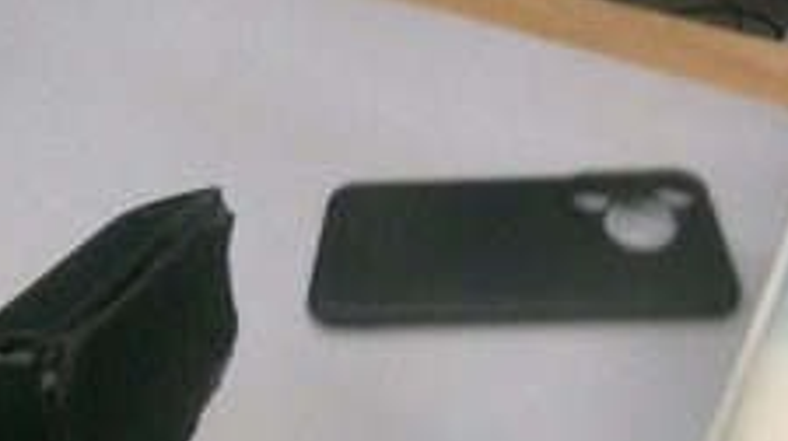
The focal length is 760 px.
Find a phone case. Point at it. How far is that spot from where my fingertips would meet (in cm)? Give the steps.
Where the fingertips would meet: at (534, 244), depth ≈ 11.2 cm
Phone case: at (586, 246), depth ≈ 30.0 cm
Forward = object depth - fingertip depth = 30.0 - 11.2 = 18.8 cm
Right of the fingertips ≈ 3.6 cm
Down from the fingertips ≈ 1.5 cm
Distance = √(forward² + right² + down²) = √(18.8² + 3.6² + 1.5²) = 19.2 cm
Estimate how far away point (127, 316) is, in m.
0.071
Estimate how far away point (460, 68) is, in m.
0.421
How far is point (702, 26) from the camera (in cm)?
48.4
